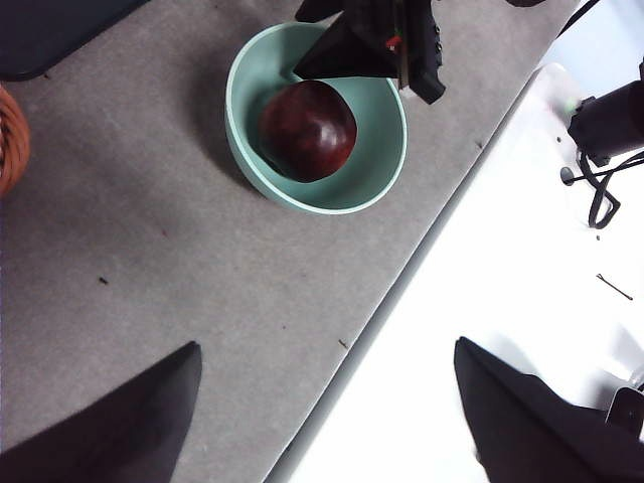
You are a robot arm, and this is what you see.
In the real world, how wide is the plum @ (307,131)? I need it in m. 0.060 m
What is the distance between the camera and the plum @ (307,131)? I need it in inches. 10.7 in
